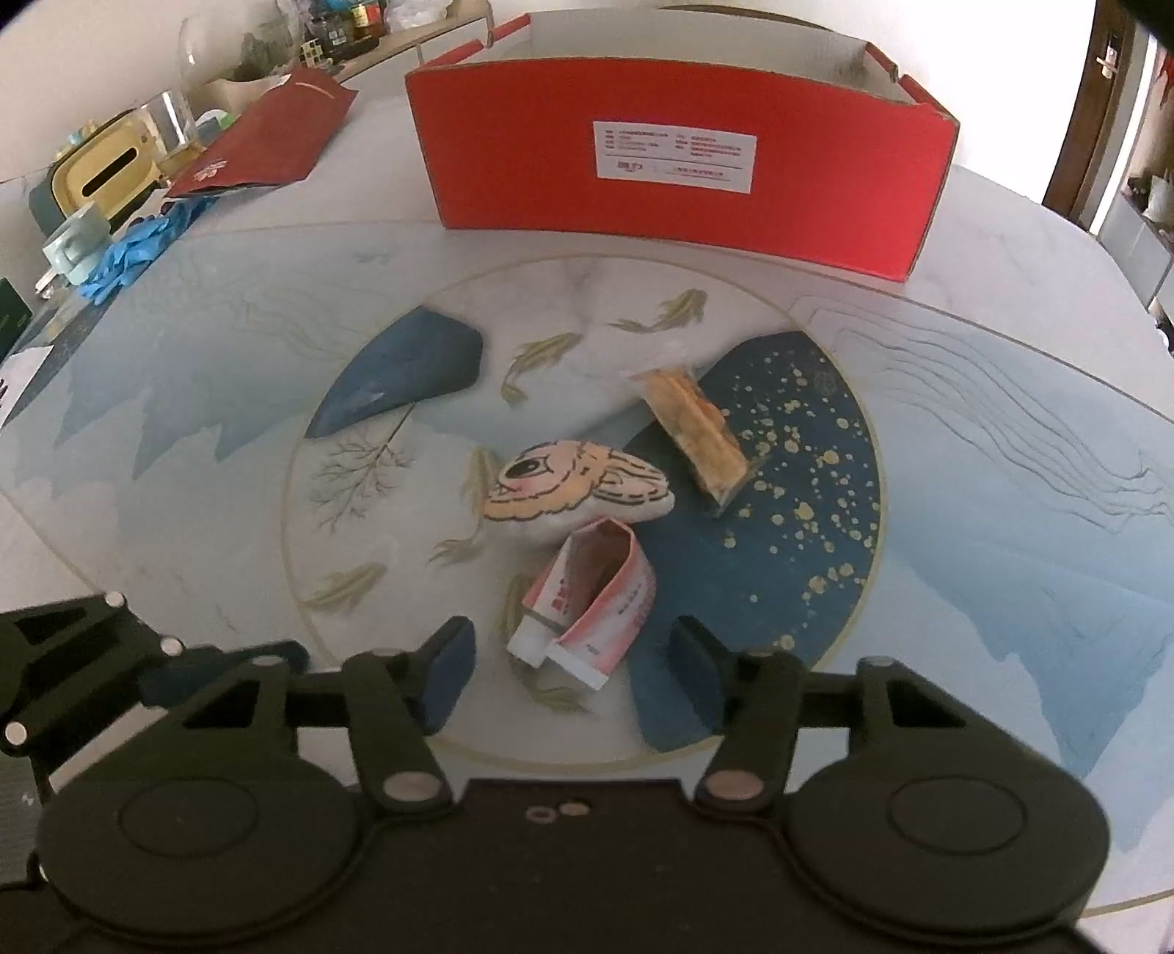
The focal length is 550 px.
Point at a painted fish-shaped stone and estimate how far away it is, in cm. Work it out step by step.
Position in the image: (574, 489)
Opposite edges: (482, 505), (659, 469)
Span in the image = sqrt((659 - 482)^2 + (505 - 469)^2) = 181 px
True span ≈ 5.4 cm
Distance = focal length * true span / span in the image = 550 * 5.4 / 181 = 16.4 cm
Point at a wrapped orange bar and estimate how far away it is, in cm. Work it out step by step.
Position in the image: (695, 434)
Opposite edges: (675, 446), (724, 414)
Span in the image = sqrt((724 - 675)^2 + (446 - 414)^2) = 59 px
True span ≈ 2.1 cm
Distance = focal length * true span / span in the image = 550 * 2.1 / 59 = 19.6 cm
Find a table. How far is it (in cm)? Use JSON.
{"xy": [990, 470], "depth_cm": 18.4}
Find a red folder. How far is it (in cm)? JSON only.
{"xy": [265, 139], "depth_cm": 38.8}
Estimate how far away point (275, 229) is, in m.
0.339
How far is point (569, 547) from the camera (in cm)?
15.4
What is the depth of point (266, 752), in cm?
5.5
